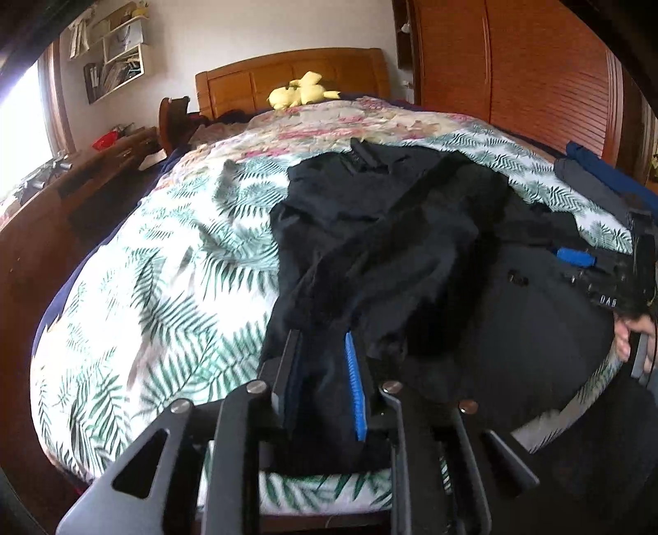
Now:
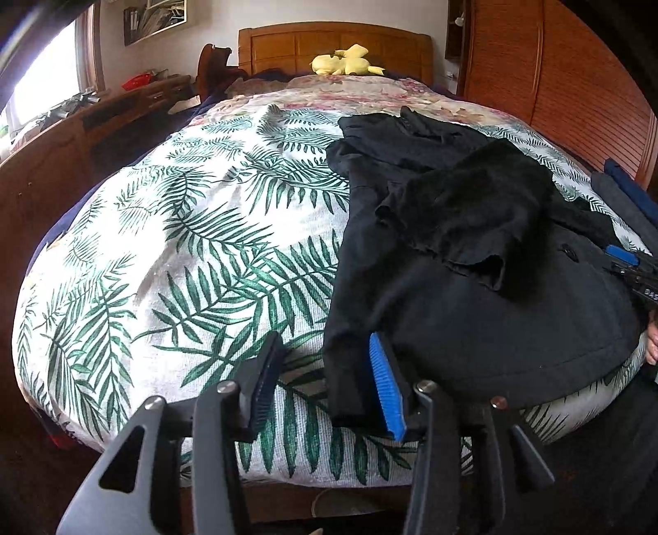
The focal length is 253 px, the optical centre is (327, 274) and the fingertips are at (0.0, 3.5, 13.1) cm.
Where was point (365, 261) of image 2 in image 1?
[283, 346]
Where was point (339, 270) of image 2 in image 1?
[263, 356]
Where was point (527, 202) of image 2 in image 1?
[462, 236]
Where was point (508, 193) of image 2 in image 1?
[440, 232]
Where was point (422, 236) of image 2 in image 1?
[331, 318]
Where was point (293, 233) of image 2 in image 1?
[234, 319]
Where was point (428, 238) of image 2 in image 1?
[337, 318]
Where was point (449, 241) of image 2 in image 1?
[359, 316]
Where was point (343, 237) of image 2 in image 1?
[269, 322]
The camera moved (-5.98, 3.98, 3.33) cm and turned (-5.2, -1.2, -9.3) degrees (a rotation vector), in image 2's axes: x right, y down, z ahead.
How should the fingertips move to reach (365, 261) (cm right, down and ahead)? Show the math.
Same point in image 1: (283, 346)
Lens distortion: small
Without the rotation = (283, 346) rotated by (5.2, 1.2, 9.3) degrees = (280, 314)
Shift in x = 280 − 365 = -85 px
Pixels from centre = 280 − 327 = -47 px
Depth = (focal length × move right − pixels from centre × move ahead) / shift = (253 × (-5.98) − (-47) × 3.33) / (-85) = (-1512.94 − (-156.51)) / (-85) = -1356.43 / (-85) = 16.0 cm
Right of the camera = (x − centre x) × depth / focal length = (365 − 327) × 16.0 / 253 = 2.4 cm
Down from the camera = (y − centre y) × depth / focal length = (261 − 274) × 16.0 / 253 = -0.8 cm
Offset = (right, down, depth) − fingertips = (2.4, -0.8, 16.0) − (0.0, 3.5, 13.1) = (2.4, -4.3, 2.9) cm
Between the fingers? no
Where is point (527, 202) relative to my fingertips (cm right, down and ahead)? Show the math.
Same point in image 1: (462, 236)
Lens distortion: too large to triangulate
Depth by eye ≈ 19.2 cm
Right of the camera ≈ 20.7 cm
Down from the camera ≈ -7.4 cm
Offset = (right, down, depth) − fingertips = (20.7, -7.4, 19.2) − (0.0, 3.5, 13.1) = (20.7, -10.9, 6.1) cm
Between the fingers? no
